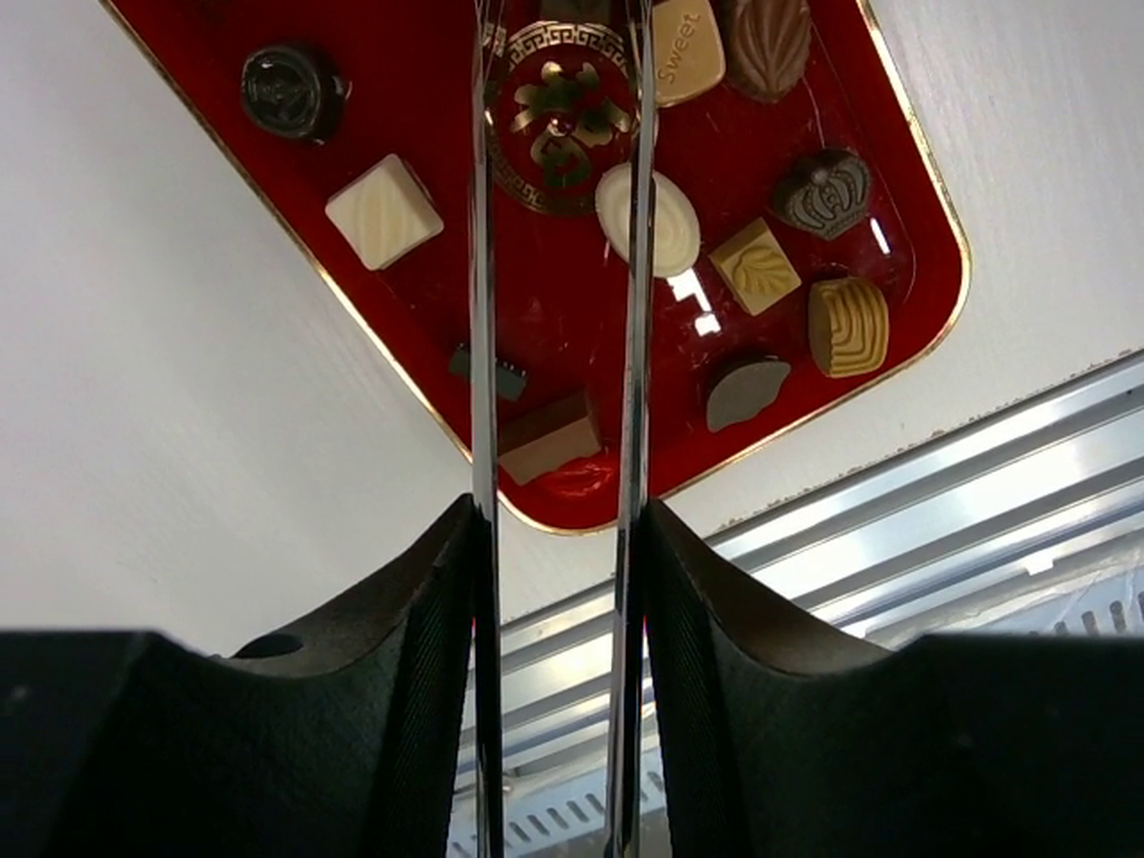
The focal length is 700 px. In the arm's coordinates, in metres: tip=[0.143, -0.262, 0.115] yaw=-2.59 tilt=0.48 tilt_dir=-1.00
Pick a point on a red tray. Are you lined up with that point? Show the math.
Red tray: pixel (403, 54)
Where the gripper would land: (563, 372)
Offset right in the image ≈ -0.046 m
Offset up in the image ≈ 0.097 m
Image right, in the arm's axes = (cos(yaw), sin(yaw)) = (cos(-2.59), sin(-2.59)) = (-0.852, -0.524)
Image up, in the arm's axes = (-sin(yaw), cos(yaw)) = (0.524, -0.852)
Move = offset right * image right + offset up * image up = -0.046 * (-0.852, -0.524) + 0.097 * (0.524, -0.852) = (0.090, -0.059) m
New position = tip + move = (0.143, -0.262) + (0.090, -0.059) = (0.233, -0.321) m
Length of the move = sqrt(0.090^2 + (-0.059)^2) = 0.108 m
Lined up (within 0.02 m)? 0.108 >= 0.02, so no
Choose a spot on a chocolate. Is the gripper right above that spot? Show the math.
Chocolate: pixel (824, 195)
Where the gripper would land: (563, 372)
Offset right in the image ≈ 0.076 m
Offset up in the image ≈ 0.060 m
Image right, in the arm's axes = (cos(yaw), sin(yaw)) = (cos(-2.59), sin(-2.59)) = (-0.852, -0.524)
Image up, in the arm's axes = (-sin(yaw), cos(yaw)) = (0.524, -0.852)
Move = offset right * image right + offset up * image up = 0.076 * (-0.852, -0.524) + 0.060 * (0.524, -0.852) = (-0.033, -0.091) m
New position = tip + move = (0.143, -0.262) + (-0.033, -0.091) = (0.110, -0.353) m
Length of the move = sqrt((-0.033)^2 + (-0.091)^2) = 0.097 m
Lined up (within 0.02 m)? 0.097 >= 0.02, so no
